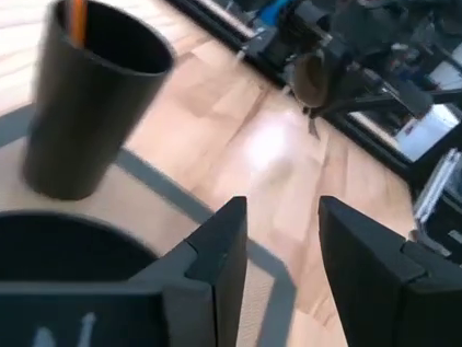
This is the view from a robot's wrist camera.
Edge to edge, the cup at (101, 79) spans 6.5 centimetres.
Looking through the camera, the cup at (101, 79) is about 19.3 centimetres away.
From the viewpoint of this photo, the orange stick at (77, 30) is 22.0 centimetres away.
The longest measurement of the cup at (101, 79) is around 14.0 centimetres.
